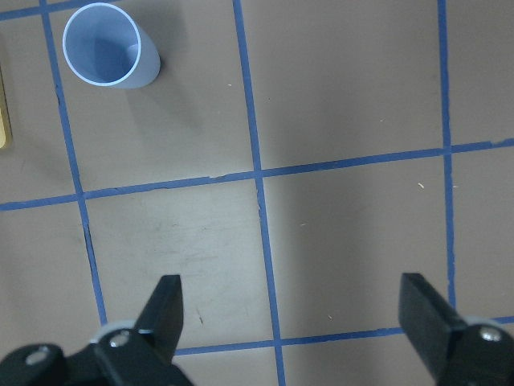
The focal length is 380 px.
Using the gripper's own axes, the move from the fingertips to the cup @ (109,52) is 0.20 m left, 0.14 m up and 0.32 m forward.
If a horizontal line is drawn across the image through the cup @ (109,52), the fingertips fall below it.
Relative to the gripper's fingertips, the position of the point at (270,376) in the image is lower.
